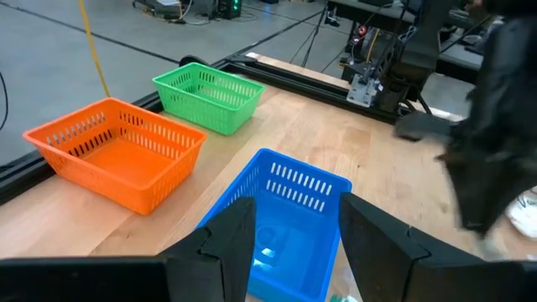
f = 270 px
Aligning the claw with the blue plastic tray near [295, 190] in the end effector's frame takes 19 mm to the right and 98 mm down.
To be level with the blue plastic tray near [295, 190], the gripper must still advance 197 mm.
